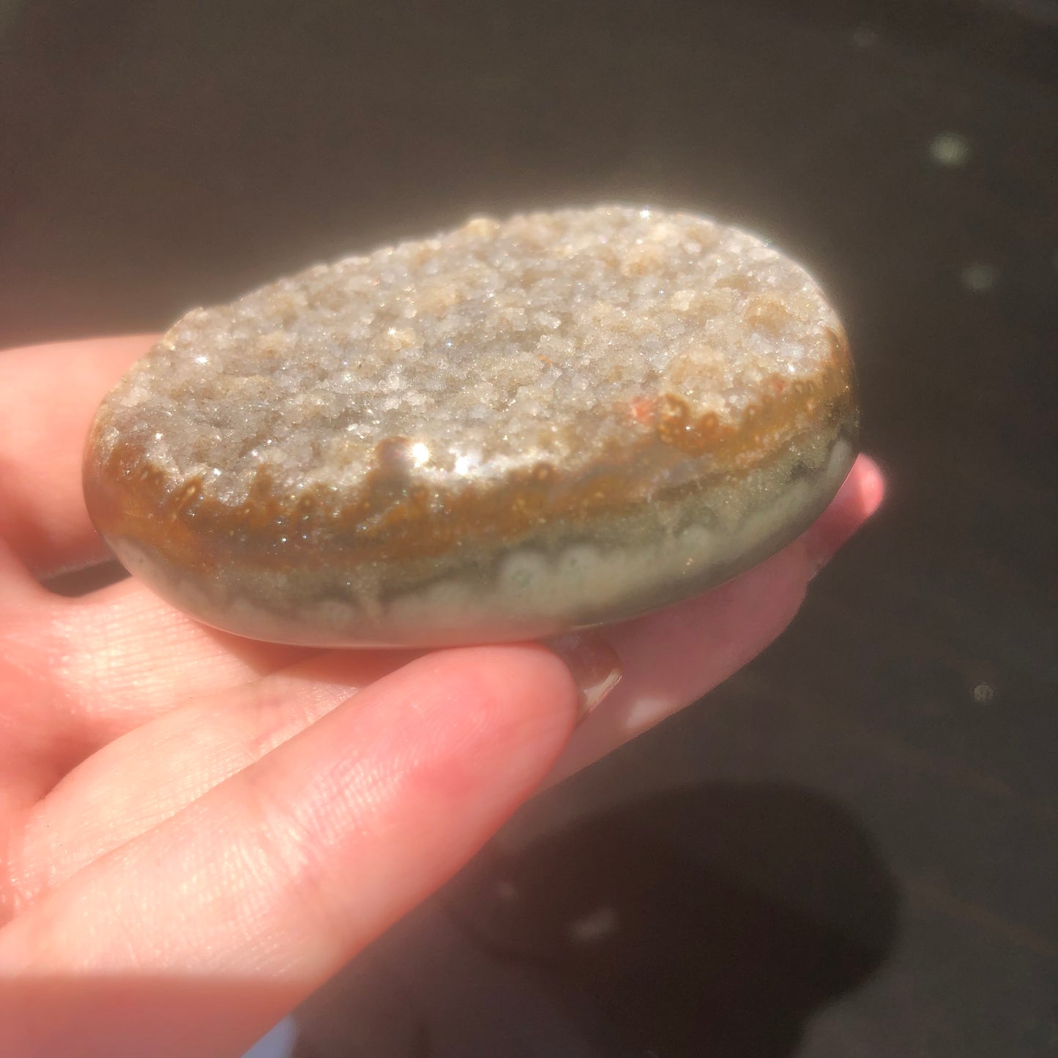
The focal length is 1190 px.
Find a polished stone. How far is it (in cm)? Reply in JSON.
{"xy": [482, 434], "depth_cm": 9.7}
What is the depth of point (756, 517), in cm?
10.0
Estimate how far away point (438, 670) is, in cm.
9.9
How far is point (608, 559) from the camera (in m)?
0.10
